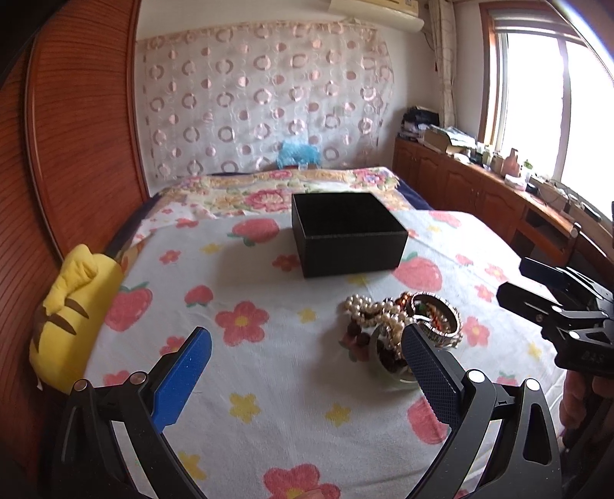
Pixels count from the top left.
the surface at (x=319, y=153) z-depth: 2.0 metres
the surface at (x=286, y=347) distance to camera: 0.2 metres
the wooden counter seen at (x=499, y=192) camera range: 1.0 metres
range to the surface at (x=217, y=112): 1.6 metres
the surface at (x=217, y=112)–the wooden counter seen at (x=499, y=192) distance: 2.2 metres
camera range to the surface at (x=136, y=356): 0.2 metres
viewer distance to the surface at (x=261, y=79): 1.5 metres
